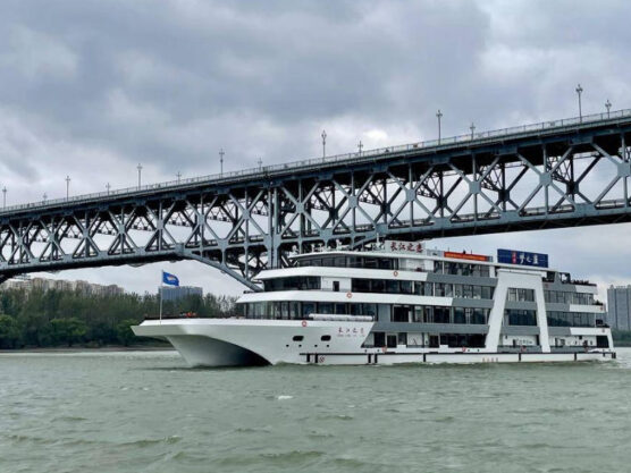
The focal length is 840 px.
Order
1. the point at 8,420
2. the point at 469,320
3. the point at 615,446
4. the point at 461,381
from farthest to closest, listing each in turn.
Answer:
the point at 469,320 → the point at 461,381 → the point at 8,420 → the point at 615,446

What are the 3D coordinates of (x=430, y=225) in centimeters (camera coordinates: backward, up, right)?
(-7627, 103, 1043)

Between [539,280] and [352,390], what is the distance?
3687cm

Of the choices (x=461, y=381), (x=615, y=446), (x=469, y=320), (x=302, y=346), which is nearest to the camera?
(x=615, y=446)

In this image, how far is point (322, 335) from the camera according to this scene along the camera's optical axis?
54.5 metres

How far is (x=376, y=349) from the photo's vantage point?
57342 millimetres

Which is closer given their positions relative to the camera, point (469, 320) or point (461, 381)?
point (461, 381)

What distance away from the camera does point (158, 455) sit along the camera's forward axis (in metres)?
20.5

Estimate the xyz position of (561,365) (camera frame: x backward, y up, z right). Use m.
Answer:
(-63.13, -9.68, 18.37)

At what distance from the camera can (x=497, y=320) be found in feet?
215

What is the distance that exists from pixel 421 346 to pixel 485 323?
689cm

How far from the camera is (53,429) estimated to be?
2524 centimetres

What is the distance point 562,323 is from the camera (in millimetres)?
71413

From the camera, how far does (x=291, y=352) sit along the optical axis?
53.7 meters

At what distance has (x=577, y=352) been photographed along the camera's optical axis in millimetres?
71806

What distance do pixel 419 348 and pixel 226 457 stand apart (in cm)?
4124

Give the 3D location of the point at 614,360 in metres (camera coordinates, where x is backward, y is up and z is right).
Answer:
(-78.44, -11.49, 27.76)

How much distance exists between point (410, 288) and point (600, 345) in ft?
81.5

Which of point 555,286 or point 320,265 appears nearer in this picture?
point 320,265

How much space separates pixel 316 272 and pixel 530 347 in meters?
21.7

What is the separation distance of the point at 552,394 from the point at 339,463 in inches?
748

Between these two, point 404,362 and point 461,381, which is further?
point 404,362

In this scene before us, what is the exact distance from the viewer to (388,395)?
3461 centimetres
